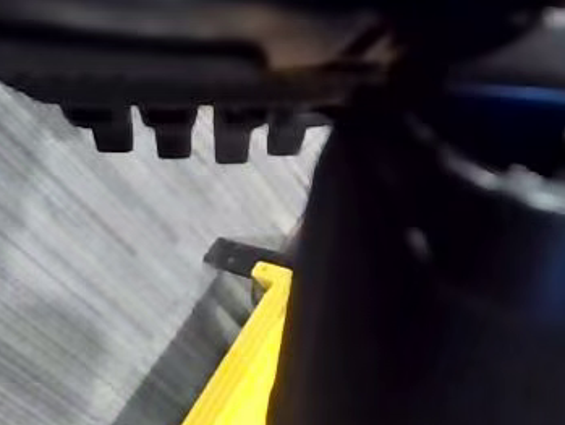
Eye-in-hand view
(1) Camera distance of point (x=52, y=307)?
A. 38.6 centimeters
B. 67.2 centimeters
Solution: B
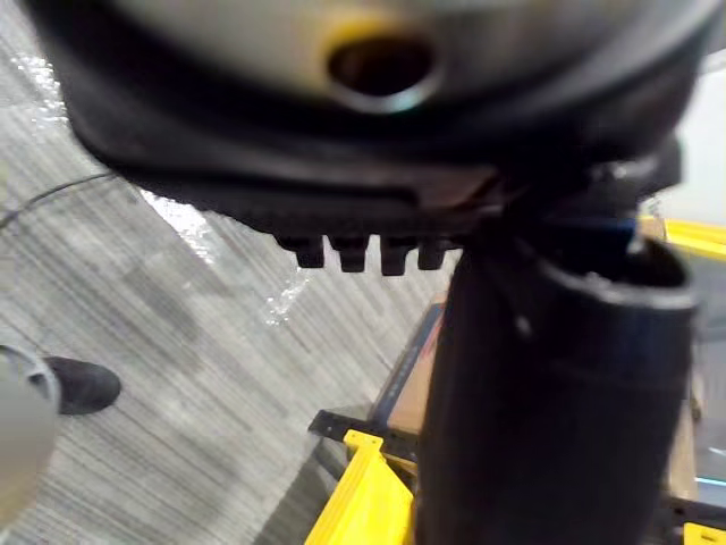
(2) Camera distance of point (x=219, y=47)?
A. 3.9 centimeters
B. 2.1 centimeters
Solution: A
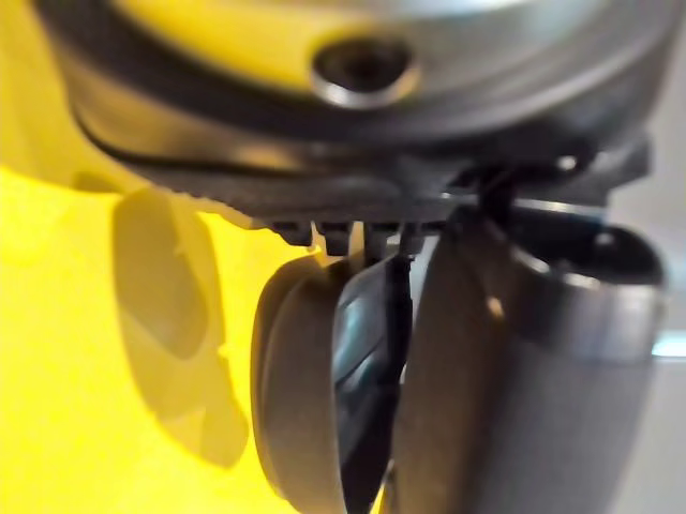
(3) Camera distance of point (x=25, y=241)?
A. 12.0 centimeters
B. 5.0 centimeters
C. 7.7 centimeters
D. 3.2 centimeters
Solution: C
